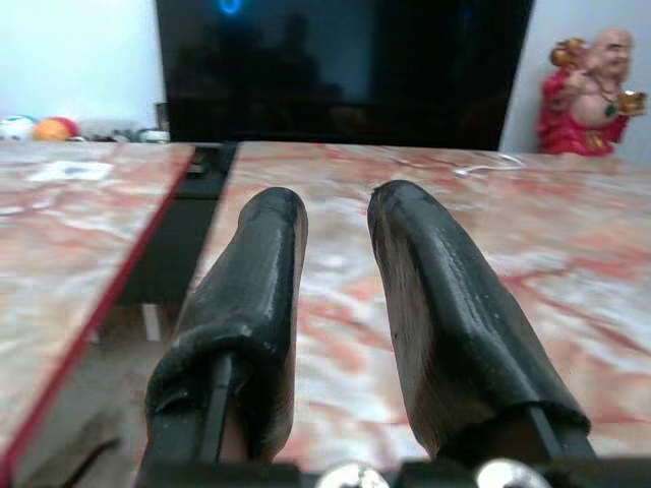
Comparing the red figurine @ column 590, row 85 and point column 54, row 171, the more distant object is the red figurine @ column 590, row 85.
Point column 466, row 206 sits 58.3 cm from the camera.
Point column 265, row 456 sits 7.4 cm from the camera.
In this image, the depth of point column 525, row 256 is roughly 45.2 cm.
